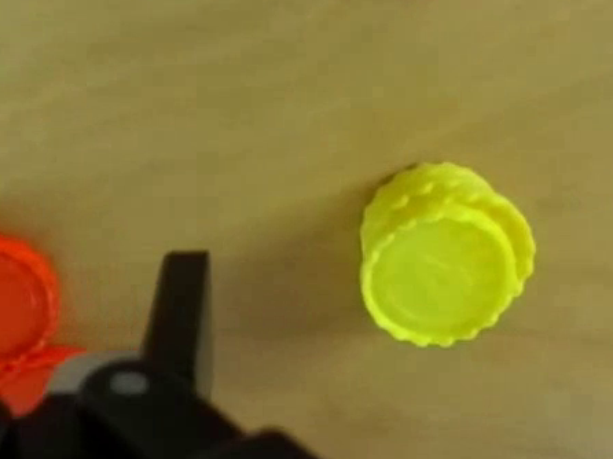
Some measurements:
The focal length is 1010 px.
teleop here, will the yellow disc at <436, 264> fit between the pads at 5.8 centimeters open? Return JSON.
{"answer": true}

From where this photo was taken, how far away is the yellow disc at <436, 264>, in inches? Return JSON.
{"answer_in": 8.1}

